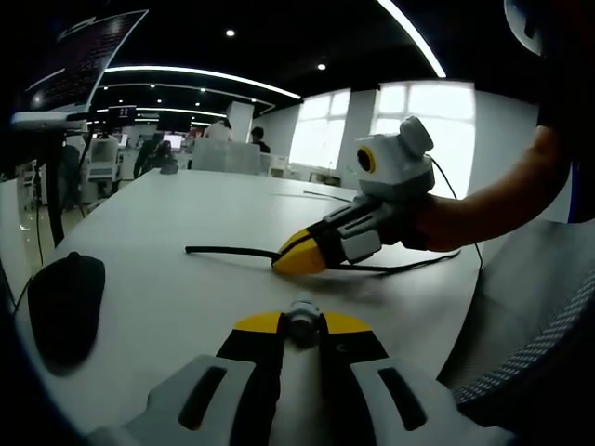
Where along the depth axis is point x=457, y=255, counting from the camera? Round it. 0.4 m.
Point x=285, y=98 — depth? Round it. 4.8 m.
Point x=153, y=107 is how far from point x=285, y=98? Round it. 4.6 m.
